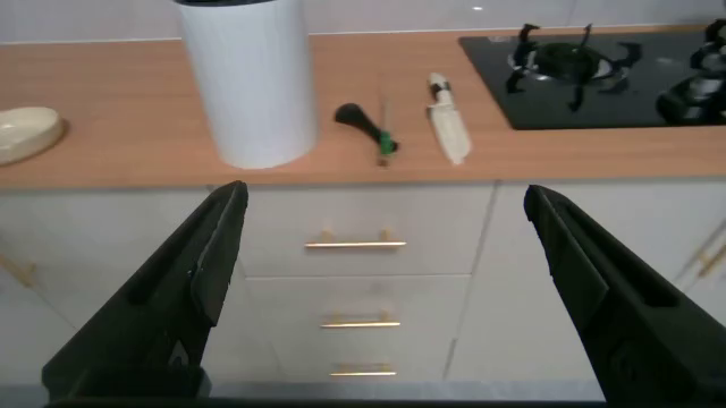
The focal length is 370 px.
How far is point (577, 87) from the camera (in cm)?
61.2
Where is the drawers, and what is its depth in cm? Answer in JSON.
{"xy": [354, 243], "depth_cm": 54.0}
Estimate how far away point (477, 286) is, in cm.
63.7
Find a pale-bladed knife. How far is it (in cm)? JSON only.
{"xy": [448, 113], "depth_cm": 53.6}
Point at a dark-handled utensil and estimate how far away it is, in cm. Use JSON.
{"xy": [365, 125], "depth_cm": 50.8}
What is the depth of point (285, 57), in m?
0.401
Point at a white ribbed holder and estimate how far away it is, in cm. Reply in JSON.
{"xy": [246, 79], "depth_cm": 39.0}
